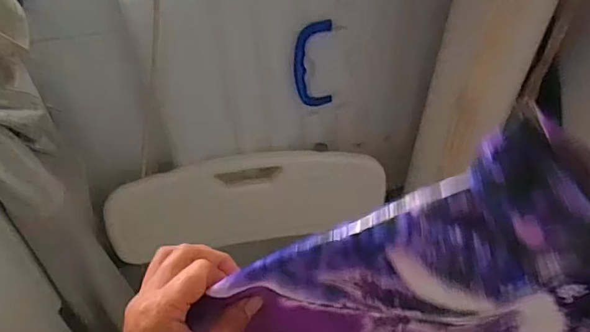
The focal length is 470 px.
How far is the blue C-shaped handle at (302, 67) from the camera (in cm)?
64.3
